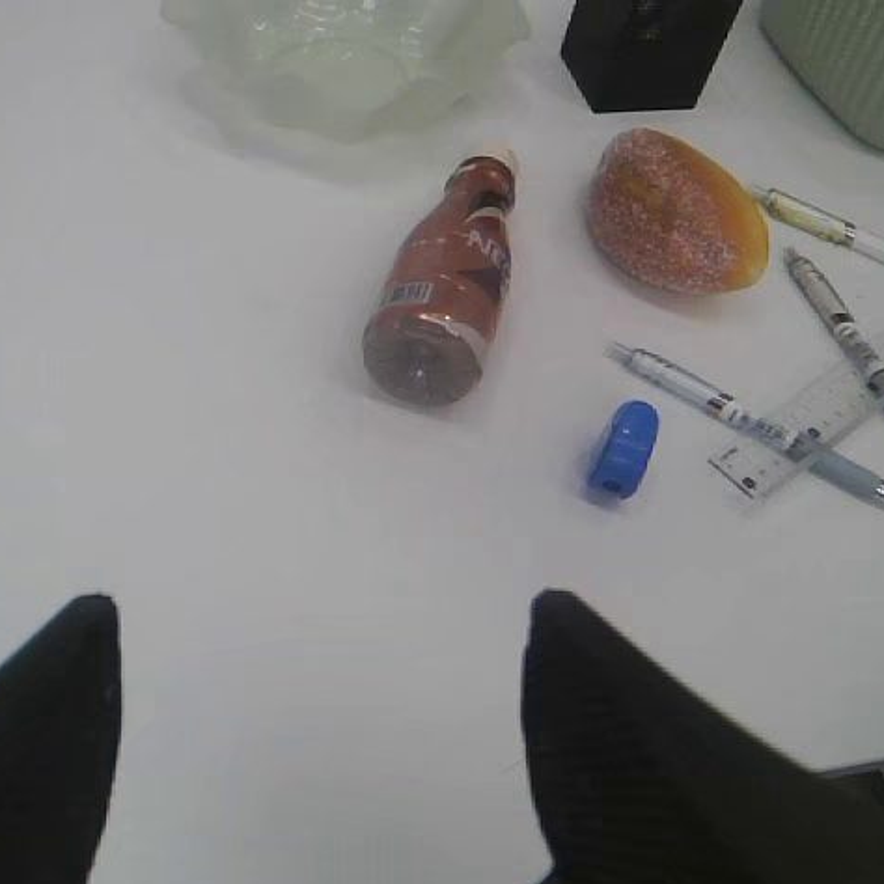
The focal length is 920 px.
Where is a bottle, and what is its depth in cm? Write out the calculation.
Position in the image: (429, 334)
Endpoints: (398, 255), (506, 293)
Size in pixels = √((506 − 398)² + (293 − 255)²) = 114 px
Actual size ≈ 5.3 cm
Distance = focal length × actual size ÷ size in pixels = 920 × 5.3 ÷ 114 = 42.8 cm
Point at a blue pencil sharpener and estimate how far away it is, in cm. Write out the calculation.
Position in the image: (621, 457)
Endpoints: (607, 493), (642, 401)
Size in pixels = √((642 − 607)² + (493 − 401)²) = 98 px
Actual size ≈ 4.3 cm
Distance = focal length × actual size ÷ size in pixels = 920 × 4.3 ÷ 98 = 40.4 cm
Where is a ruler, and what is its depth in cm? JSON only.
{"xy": [836, 401], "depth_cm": 45.1}
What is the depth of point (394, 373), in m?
0.425
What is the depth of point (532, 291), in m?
0.492
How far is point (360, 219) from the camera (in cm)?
51.8
